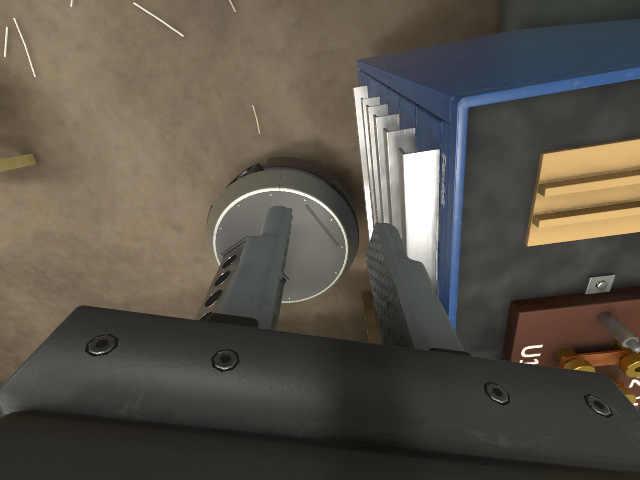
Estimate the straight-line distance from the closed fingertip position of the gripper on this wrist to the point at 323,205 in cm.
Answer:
92.3

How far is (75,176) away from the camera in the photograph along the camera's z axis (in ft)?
4.237

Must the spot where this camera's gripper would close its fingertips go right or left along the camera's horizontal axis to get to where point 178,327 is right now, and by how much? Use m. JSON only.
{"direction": "left", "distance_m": 0.031}

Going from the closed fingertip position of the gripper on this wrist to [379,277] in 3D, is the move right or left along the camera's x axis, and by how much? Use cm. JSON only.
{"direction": "right", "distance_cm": 1.8}

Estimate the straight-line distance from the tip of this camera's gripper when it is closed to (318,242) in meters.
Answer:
0.986

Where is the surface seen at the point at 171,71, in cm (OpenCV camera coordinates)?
(-49.8, -56.5, 110.2)

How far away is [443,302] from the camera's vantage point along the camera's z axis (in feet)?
1.199

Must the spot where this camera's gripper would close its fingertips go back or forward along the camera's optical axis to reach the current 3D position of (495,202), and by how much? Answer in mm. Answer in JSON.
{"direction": "forward", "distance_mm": 142}

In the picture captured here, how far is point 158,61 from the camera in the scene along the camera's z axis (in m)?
1.087

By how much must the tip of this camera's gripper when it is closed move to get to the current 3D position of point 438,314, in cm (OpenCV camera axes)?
(3.1, 2.5, -5.4)

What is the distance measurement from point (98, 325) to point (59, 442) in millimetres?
21

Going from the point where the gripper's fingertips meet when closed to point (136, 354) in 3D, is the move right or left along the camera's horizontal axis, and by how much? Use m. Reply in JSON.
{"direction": "left", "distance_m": 0.036}

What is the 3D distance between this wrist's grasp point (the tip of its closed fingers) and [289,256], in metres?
1.025

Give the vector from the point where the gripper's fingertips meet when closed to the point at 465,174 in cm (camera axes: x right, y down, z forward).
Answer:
(12.0, -5.3, 12.9)

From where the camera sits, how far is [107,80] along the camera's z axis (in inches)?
43.98

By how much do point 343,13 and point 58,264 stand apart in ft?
5.209

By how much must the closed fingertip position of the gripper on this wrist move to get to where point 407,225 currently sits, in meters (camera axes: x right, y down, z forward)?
(0.087, -0.012, 0.191)

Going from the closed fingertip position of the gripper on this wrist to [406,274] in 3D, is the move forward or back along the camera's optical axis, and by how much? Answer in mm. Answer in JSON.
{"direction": "back", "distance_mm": 39}

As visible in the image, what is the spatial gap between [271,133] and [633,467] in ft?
4.087

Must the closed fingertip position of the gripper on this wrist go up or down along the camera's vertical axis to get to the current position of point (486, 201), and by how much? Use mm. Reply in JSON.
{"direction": "up", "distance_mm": 31}
